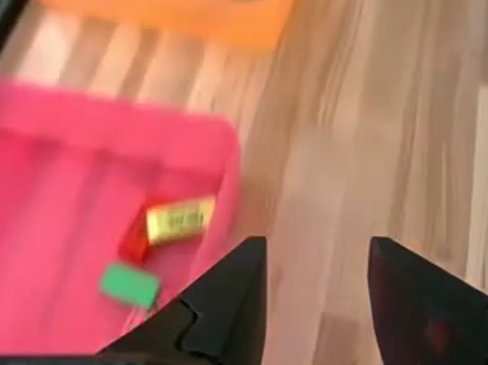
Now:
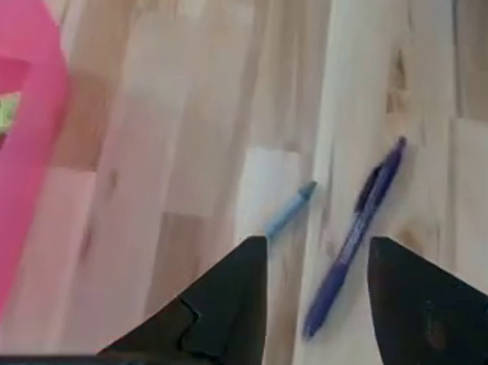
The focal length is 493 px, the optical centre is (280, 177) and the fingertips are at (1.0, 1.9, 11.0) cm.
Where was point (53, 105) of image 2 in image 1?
[228, 210]
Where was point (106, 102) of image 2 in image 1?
[271, 207]
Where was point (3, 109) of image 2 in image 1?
[187, 213]
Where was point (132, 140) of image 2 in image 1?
[293, 242]
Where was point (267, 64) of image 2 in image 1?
[417, 174]
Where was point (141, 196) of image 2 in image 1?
[303, 296]
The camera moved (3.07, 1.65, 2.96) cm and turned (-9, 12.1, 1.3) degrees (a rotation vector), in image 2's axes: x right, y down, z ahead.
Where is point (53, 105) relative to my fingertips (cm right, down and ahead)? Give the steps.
In image 1: (228, 210)
Lens distortion: small
Without the rotation = (228, 210) rotated by (9, -12.1, -1.3) degrees = (118, 134)
Disparity in x = 118 - 53 = 65 px
Pixels from centre = 118 - 280 = -162 px
Depth = (focal length * move right - pixels from centre * move ahead) / disparity = (493 * 3.07 - (-162) * 2.96) / 65 = (1513.51 - (-479.52)) / 65 = 1993.03 / 65 = 30.7 cm
Right of the camera = (x - centre x) * depth / focal length = (53 - 280) * 30.7 / 493 = -14.1 cm
Down from the camera = (y - centre y) * depth / focal length = (105 - 177) * 30.7 / 493 = -4.5 cm
From the fingertips = (right, down, depth) - fingertips = (-14.1, -4.5, 30.7) - (1.0, 1.9, 11.0) = (-15.1, -6.4, 19.7) cm
Between the fingers? no
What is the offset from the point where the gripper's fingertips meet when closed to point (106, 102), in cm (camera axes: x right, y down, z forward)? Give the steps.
In image 1: (271, 207)
Lens distortion: small
Without the rotation = (271, 207) rotated by (9, -12.1, -1.3) degrees = (164, 130)
Disparity in x = 164 - 106 = 58 px
Pixels from centre = 164 - 280 = -116 px
Depth = (focal length * move right - pixels from centre * move ahead) / disparity = (493 * 3.07 - (-116) * 2.96) / 58 = (1513.51 - (-343.36)) / 58 = 1856.87 / 58 = 32.0 cm
Right of the camera = (x - centre x) * depth / focal length = (106 - 280) * 32.0 / 493 = -11.3 cm
Down from the camera = (y - centre y) * depth / focal length = (102 - 177) * 32.0 / 493 = -4.9 cm
From the fingertips = (right, down, depth) - fingertips = (-11.3, -4.9, 32.0) - (1.0, 1.9, 11.0) = (-12.3, -6.8, 21.0) cm
Between the fingers? no
